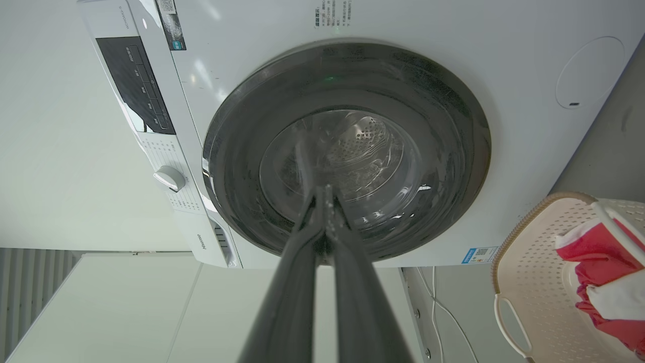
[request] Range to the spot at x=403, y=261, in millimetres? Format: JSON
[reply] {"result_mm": 660}
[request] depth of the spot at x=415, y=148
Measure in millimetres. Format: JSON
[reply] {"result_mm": 430}
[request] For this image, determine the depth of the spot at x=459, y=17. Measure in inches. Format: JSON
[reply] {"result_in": 12.9}
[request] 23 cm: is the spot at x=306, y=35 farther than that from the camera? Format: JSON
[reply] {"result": true}
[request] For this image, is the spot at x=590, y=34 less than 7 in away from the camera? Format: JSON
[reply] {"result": false}
